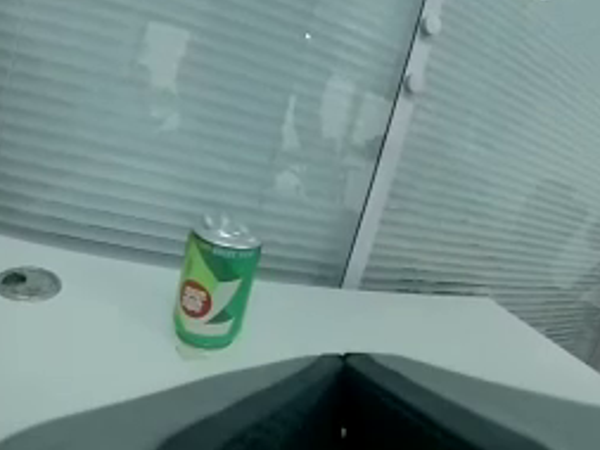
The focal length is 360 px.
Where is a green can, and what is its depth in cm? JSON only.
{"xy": [221, 252], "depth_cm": 27.5}
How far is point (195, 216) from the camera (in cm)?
47.2
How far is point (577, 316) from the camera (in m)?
0.962
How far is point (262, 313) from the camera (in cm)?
38.7
